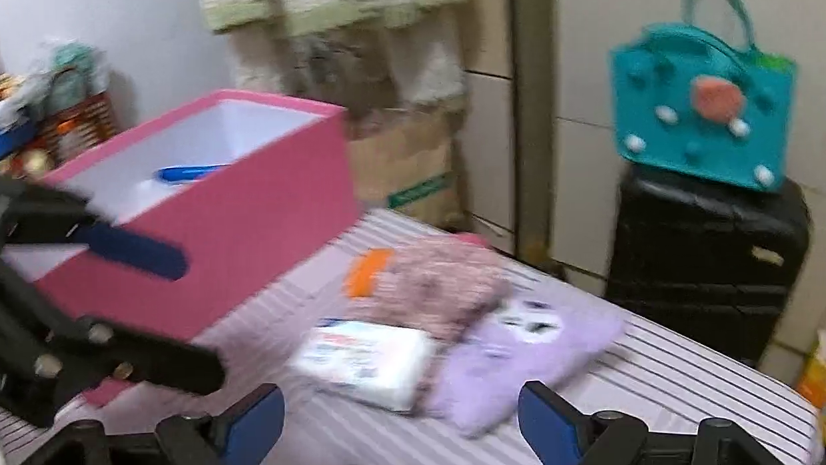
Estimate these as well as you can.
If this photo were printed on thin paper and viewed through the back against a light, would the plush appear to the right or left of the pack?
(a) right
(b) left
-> b
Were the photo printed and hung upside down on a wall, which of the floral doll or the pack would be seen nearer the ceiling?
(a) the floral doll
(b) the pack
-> b
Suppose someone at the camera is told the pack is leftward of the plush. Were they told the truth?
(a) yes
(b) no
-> a
